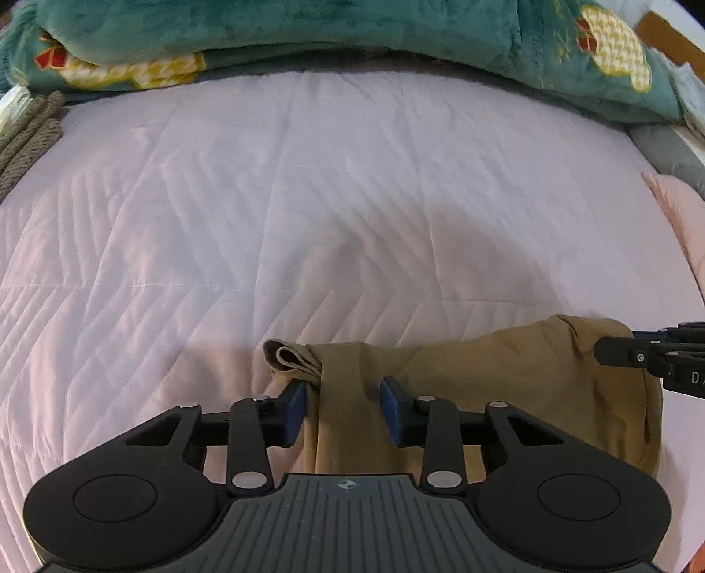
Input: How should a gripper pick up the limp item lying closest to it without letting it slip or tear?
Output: Pinch a raised fold of the fabric firmly but gently, then lift it slowly.
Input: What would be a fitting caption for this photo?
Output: Black grippers reach for a piece of fabric on a bed.
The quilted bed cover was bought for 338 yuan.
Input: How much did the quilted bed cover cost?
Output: 338 yuan
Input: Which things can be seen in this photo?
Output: A brown cloth, a pale quilted bed cover, a plush teal blanket with yellow patterns, and black gripper parts are in view.
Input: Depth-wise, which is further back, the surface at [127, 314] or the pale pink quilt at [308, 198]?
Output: The pale pink quilt at [308, 198].
